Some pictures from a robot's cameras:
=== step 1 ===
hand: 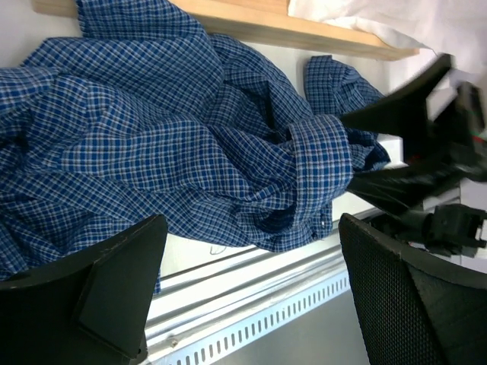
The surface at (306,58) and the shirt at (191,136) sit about 11 inches from each other.
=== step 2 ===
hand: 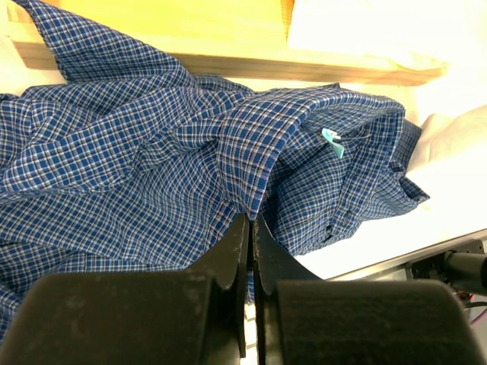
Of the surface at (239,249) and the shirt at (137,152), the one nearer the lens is the surface at (239,249).
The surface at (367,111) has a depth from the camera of 8 inches.
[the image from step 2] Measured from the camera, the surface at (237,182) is 6 inches away.
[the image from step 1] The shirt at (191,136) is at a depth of 10 inches.
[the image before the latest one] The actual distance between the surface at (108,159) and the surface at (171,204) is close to 3 inches.
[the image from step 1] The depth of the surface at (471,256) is 18 inches.
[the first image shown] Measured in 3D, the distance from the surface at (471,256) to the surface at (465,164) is 14 inches.
